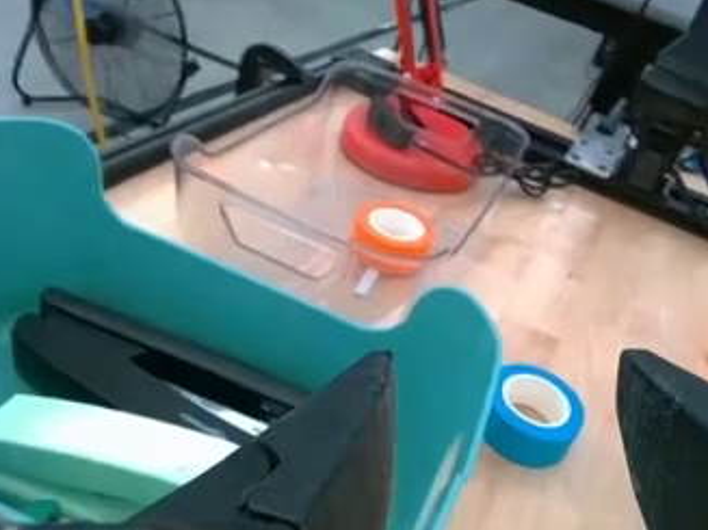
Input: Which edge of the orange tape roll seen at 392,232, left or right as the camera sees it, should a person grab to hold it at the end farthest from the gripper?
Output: left
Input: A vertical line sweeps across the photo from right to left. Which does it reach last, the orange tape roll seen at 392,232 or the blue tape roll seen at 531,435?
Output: the orange tape roll
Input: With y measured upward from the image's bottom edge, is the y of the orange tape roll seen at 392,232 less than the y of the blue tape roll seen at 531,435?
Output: no
